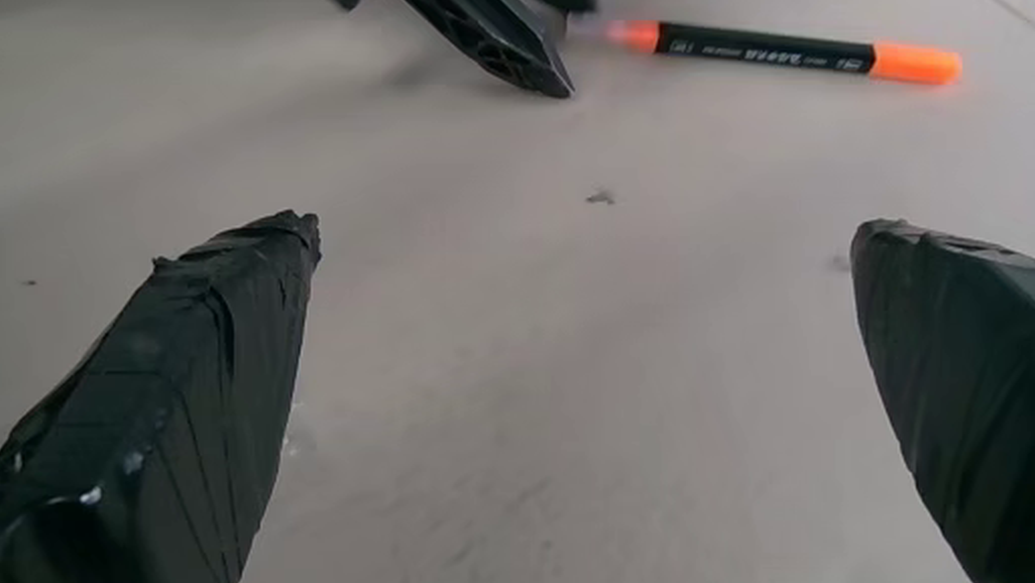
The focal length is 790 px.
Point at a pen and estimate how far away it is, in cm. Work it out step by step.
Position in the image: (785, 55)
Endpoints: (603, 34), (960, 69)
Apparent size = √((960 - 603)² + (69 - 34)²) = 359 px
Real size ≈ 12.1 cm
Depth = focal length × real size / apparent size = 790 × 12.1 / 359 = 26.6 cm
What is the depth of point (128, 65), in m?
0.253
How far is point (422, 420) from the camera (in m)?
0.189
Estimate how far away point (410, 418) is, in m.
0.189
